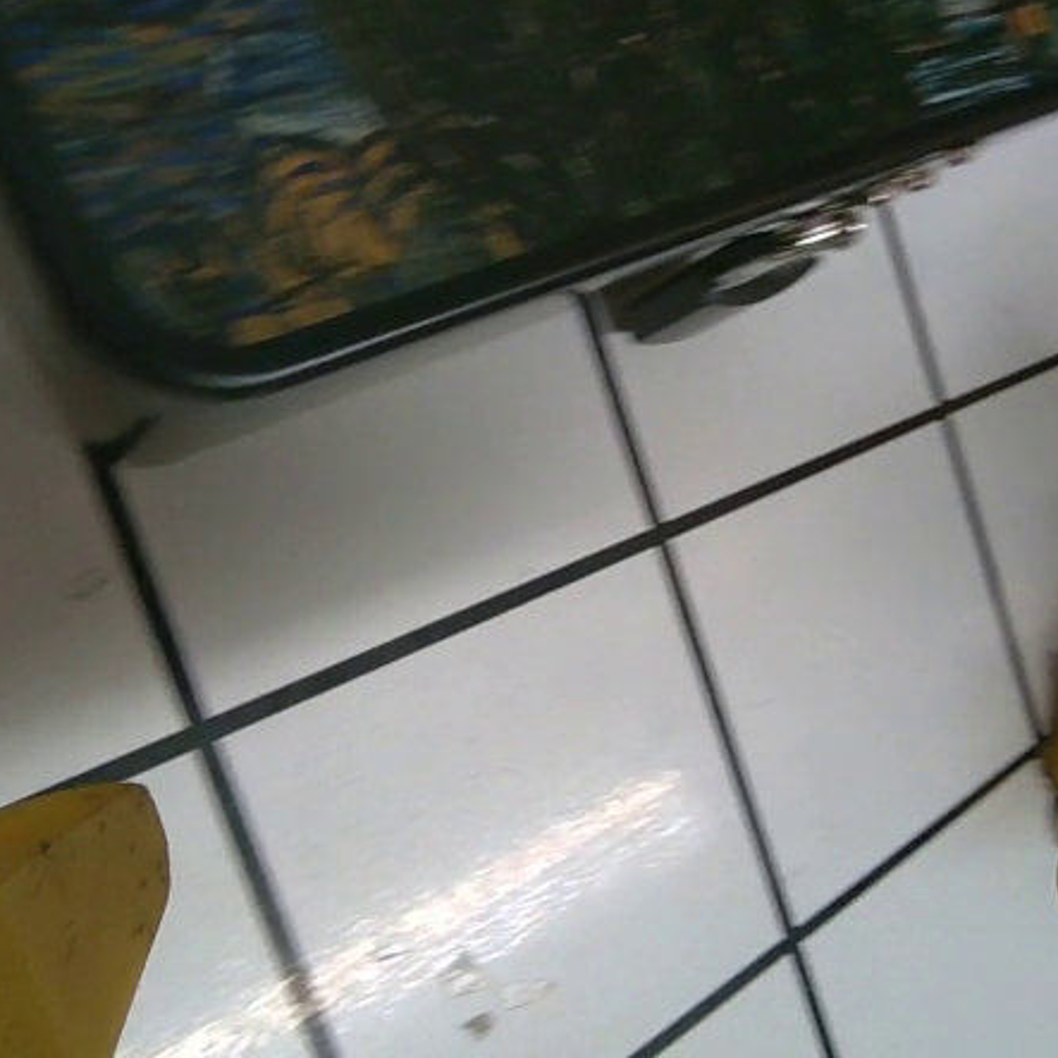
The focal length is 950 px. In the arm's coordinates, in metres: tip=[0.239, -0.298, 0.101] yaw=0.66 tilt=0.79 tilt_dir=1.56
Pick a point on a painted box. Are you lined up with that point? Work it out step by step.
Painted box: pixel (557, 82)
Spot straight below the gripper: (343, 732)
Gap right in the image ≈ -0.005 m, ignoring height (the point only appears right of the landing spot because of the viewpoint)
Gap up in the image ≈ 0.080 m
Image right, in the arm's axes = (cos(yaw), sin(yaw)) = (cos(0.66), sin(0.66)) = (0.790, 0.613)
Image up, in the arm's axes = (-sin(yaw), cos(yaw)) = (-0.613, 0.790)
Move = gap right * image right + gap up * image up = -0.005 * (0.790, 0.613) + 0.080 * (-0.613, 0.790) = (-0.053, 0.060) m
New position = tip + move = (0.239, -0.298) + (-0.053, 0.060) = (0.186, -0.238) m
Distance to move = sqrt((-0.053)^2 + 0.060^2) = 0.080 m
Lined up (within 0.02 m)? 0.080 >= 0.02, so no
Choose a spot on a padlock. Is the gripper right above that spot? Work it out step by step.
Padlock: pixel (748, 271)
Spot straight below the gripper: (343, 732)
Gap right in the image ≈ 0.057 m
Gap up in the image ≈ 0.083 m
Image right, in the arm's axes = (cos(yaw), sin(yaw)) = (cos(0.66), sin(0.66)) = (0.790, 0.613)
Image up, in the arm's axes = (-sin(yaw), cos(yaw)) = (-0.613, 0.790)
Move = gap right * image right + gap up * image up = 0.057 * (0.790, 0.613) + 0.083 * (-0.613, 0.790) = (-0.006, 0.101) m
New position = tip + move = (0.239, -0.298) + (-0.006, 0.101) = (0.233, -0.197) m
Distance to move = sqrt((-0.006)^2 + 0.101^2) = 0.101 m
Lined up (within 0.02 m)? 0.101 >= 0.02, so no
